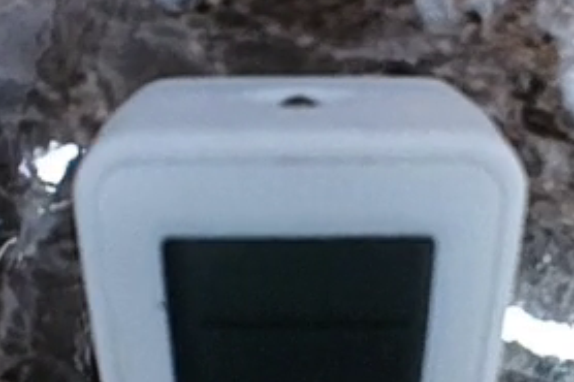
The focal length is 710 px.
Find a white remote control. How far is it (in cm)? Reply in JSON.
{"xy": [300, 240], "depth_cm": 5.4}
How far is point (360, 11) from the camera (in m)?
0.066
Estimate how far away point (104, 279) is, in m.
0.055
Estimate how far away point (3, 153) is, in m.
0.071
